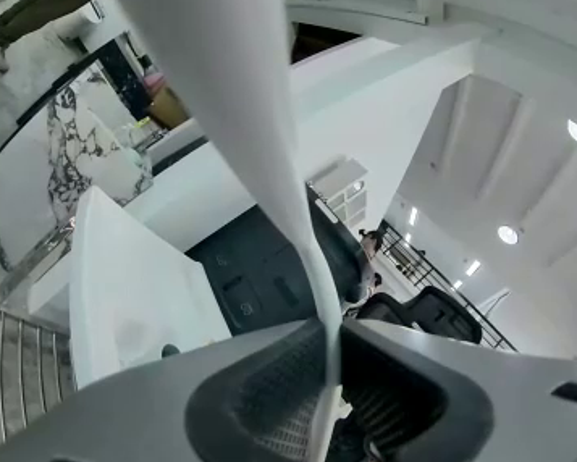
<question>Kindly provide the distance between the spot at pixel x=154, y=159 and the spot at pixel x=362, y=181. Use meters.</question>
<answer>Straight line: 1.850m.</answer>
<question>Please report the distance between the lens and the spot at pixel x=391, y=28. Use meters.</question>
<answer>It's roughly 1.374m from the lens.</answer>
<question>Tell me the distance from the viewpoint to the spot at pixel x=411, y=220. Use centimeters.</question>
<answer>Somewhere near 604.0cm.</answer>
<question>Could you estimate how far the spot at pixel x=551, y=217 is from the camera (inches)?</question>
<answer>About 123.8in from the camera.</answer>
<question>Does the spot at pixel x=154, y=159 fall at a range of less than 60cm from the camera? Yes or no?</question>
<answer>No.</answer>
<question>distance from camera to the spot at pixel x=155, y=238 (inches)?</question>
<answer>Around 26.9in.</answer>
